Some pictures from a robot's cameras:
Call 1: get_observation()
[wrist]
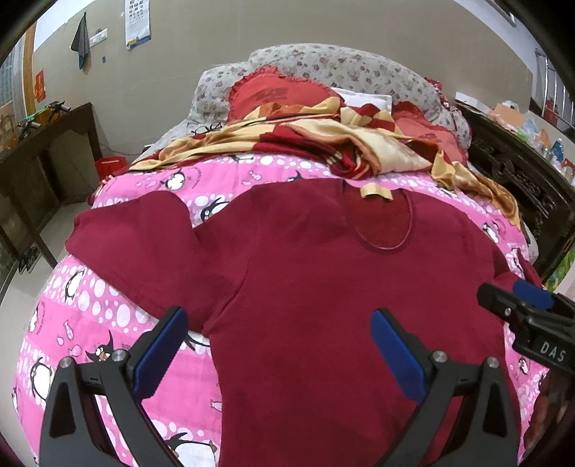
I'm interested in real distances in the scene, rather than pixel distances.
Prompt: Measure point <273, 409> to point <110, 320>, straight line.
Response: Straight-line distance, point <273, 409> to point <110, 320>: 18.7 cm.

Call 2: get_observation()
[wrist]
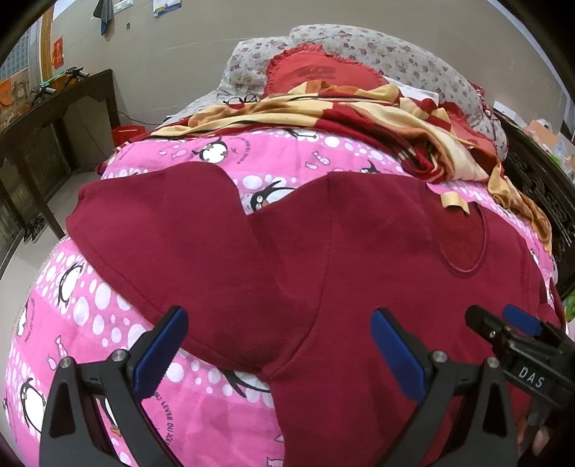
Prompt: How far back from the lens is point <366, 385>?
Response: The distance from the camera to point <366, 385> is 12.3 cm.

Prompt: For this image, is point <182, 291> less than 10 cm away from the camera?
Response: no

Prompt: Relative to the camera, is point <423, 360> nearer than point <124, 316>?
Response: yes

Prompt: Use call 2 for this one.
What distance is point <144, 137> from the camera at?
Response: As far as I can tell, point <144, 137> is 29.4 cm from the camera.

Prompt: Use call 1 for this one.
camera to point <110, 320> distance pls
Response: The depth of point <110, 320> is 17.6 cm.

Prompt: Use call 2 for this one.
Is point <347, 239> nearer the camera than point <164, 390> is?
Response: no

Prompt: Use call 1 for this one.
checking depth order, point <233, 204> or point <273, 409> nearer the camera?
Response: Comparing point <233, 204> and point <273, 409>, the smaller distance from the camera belongs to point <273, 409>.

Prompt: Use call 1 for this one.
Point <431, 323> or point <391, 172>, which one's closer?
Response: In the depth comparison of point <391, 172> and point <431, 323>, the closer one is point <431, 323>.

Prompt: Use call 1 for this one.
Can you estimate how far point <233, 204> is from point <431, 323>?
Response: In the real scene, point <431, 323> and point <233, 204> are separated by 27.2 cm, point to point.

